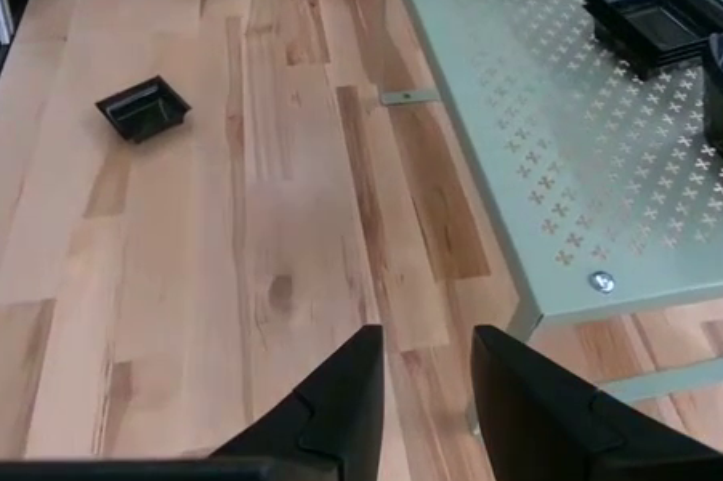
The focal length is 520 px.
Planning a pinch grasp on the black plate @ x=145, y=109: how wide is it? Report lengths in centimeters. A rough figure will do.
Approx. 6 centimeters.
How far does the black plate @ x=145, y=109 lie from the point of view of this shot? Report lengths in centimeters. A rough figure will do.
Approx. 45 centimeters.
